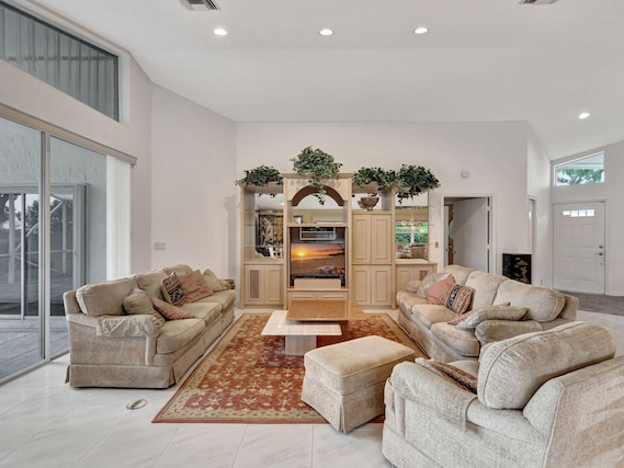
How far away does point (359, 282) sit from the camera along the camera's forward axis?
5.29m

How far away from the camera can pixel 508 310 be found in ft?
9.03

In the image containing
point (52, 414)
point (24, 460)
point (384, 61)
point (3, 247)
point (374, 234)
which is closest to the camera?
point (24, 460)

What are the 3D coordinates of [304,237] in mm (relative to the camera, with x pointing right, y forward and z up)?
(-120, 5185, -53)

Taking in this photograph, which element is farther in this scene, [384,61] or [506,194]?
[506,194]

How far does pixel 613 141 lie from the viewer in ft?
20.9

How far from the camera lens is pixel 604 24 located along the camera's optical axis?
319 centimetres

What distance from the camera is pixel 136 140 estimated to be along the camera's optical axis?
451 cm

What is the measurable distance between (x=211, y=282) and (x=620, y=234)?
26.0 feet

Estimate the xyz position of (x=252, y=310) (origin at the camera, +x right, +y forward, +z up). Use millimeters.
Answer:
(-963, 5281, -1254)

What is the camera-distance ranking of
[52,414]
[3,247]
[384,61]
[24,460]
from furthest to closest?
[384,61]
[3,247]
[52,414]
[24,460]

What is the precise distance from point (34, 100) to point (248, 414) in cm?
340

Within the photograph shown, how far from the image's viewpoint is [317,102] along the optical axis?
5085mm

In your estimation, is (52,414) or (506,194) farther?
(506,194)

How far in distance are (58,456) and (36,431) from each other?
1.32ft

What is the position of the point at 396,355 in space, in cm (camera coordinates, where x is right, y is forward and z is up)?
(61, 231, -88)

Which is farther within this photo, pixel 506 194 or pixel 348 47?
pixel 506 194

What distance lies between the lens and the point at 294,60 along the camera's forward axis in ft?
13.3

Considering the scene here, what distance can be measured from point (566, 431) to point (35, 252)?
4.36 m

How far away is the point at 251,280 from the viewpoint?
17.6 ft

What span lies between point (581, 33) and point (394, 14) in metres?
2.07

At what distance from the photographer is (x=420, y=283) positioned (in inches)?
175

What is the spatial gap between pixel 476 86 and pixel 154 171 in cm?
491
